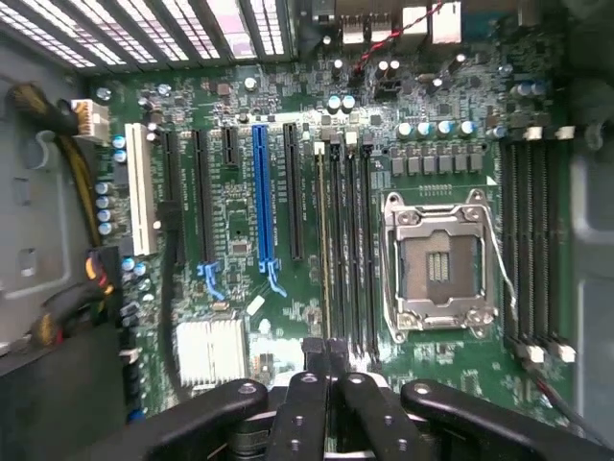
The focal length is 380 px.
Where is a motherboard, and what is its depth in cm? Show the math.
Location: (366, 206)
Edges: (104, 241), (569, 221)
Apparent size = sqrt((569 - 104)^2 + (241 - 221)^2) = 465 px
Physical size: about 32.0 cm
Distance = focal length * physical size / apparent size = 380 * 32.0 / 465 = 26.2 cm
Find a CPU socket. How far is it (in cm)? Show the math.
Location: (437, 250)
Edges: (435, 206), (441, 328)
Apparent size = sqrt((441 - 435)^2 + (328 - 206)^2) = 122 px
Physical size: about 8.3 cm
Distance = focal length * physical size / apparent size = 380 * 8.3 / 122 = 25.9 cm
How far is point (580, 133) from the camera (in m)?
0.244
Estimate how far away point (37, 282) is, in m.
0.210
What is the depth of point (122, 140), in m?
0.249
